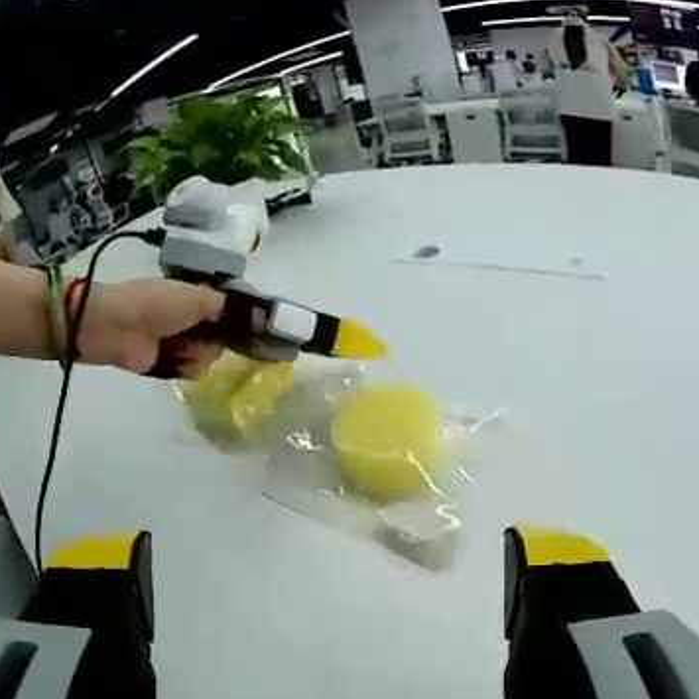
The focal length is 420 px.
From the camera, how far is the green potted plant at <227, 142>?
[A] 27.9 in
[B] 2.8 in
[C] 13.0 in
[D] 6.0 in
A
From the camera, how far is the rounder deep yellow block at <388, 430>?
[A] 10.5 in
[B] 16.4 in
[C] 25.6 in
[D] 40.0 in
A
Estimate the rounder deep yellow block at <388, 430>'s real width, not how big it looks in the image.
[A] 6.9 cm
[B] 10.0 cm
A
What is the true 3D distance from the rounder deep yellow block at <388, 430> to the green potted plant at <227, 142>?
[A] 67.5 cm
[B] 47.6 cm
A
